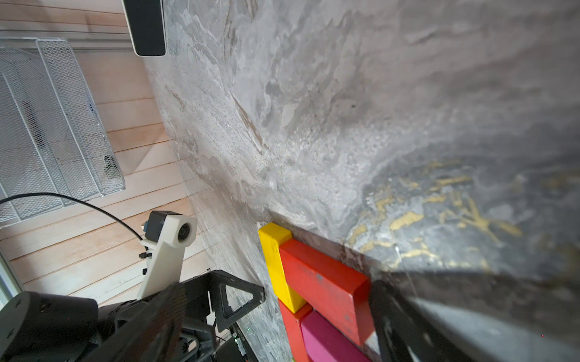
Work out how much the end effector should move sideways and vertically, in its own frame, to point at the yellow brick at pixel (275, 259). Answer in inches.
0.1 in to the left, 1.2 in down.
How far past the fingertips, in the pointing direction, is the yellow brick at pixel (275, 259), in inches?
1.9 in.
